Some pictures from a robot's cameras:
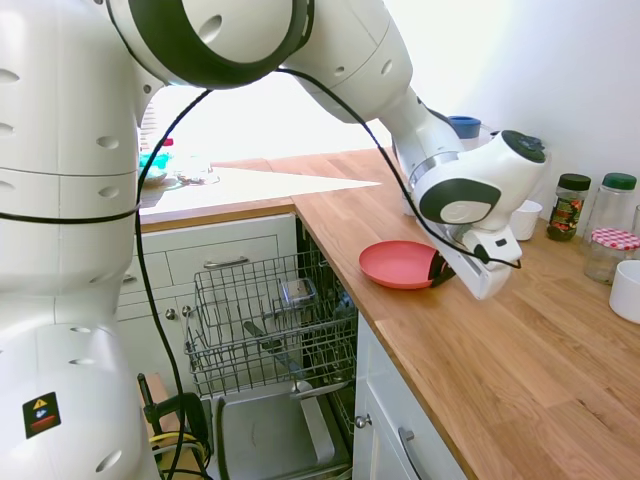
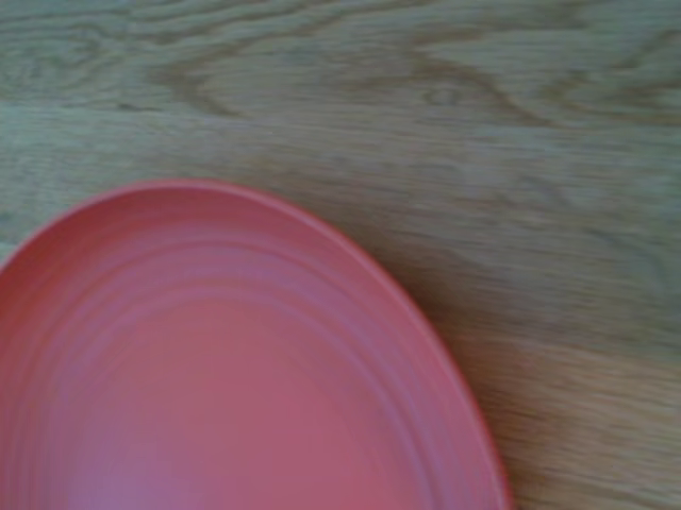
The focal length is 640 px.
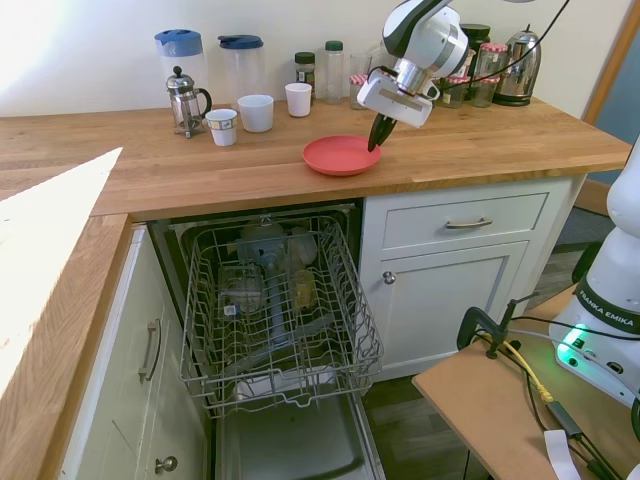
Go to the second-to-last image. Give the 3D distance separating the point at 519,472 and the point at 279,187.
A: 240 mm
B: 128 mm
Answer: B
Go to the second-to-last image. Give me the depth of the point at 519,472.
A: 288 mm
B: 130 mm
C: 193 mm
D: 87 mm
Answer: C
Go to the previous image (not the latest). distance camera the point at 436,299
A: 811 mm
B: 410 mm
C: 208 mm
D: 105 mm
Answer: C
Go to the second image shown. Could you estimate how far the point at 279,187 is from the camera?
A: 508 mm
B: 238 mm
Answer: B
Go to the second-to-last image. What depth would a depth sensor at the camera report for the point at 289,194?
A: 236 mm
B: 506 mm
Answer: A
